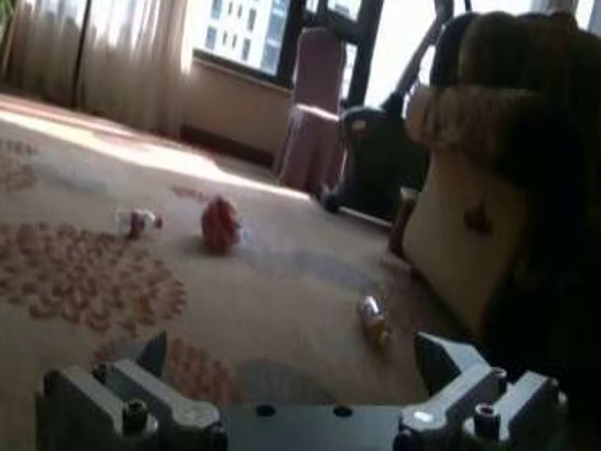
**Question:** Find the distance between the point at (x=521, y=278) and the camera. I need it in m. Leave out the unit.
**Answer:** 1.668

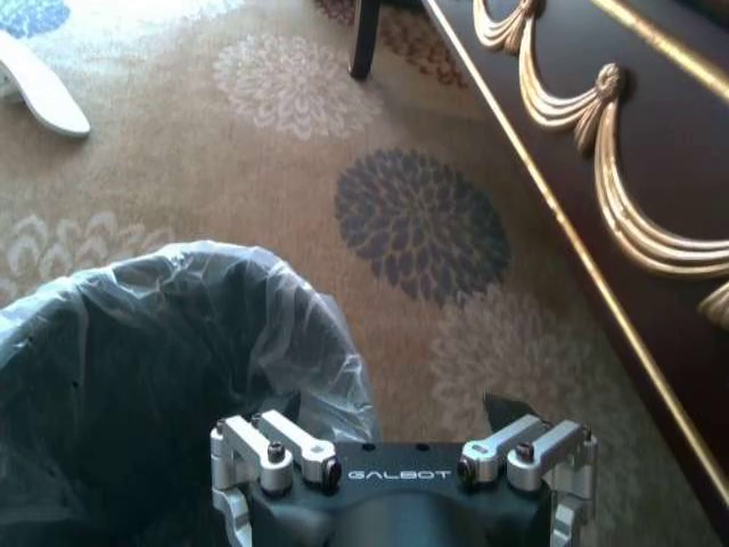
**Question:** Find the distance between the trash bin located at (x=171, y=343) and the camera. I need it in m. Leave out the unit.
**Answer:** 0.240

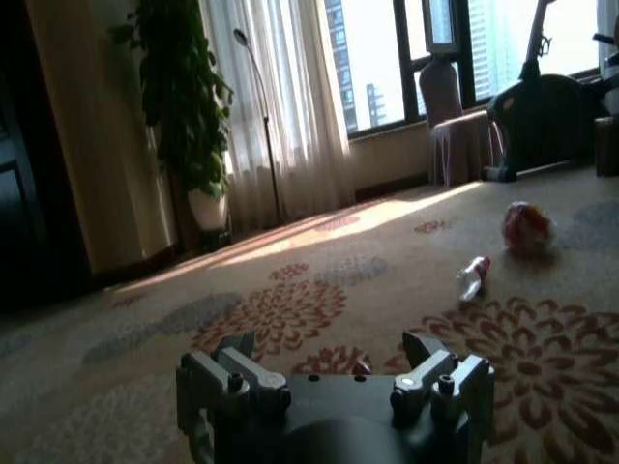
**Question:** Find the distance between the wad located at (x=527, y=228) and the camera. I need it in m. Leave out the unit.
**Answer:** 1.063

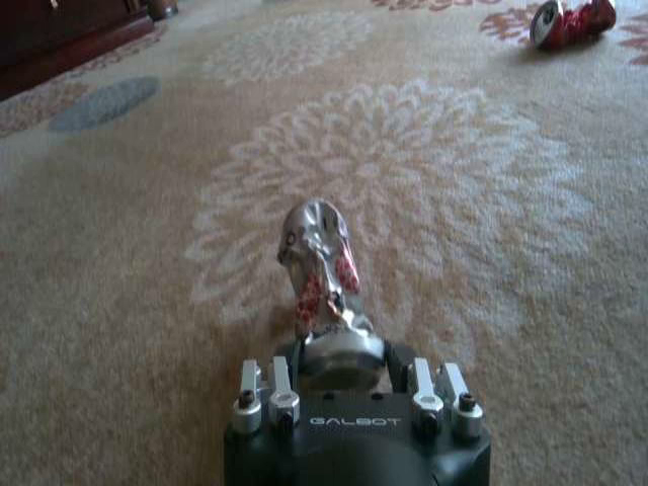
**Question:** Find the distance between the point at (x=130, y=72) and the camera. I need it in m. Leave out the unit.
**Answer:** 0.911

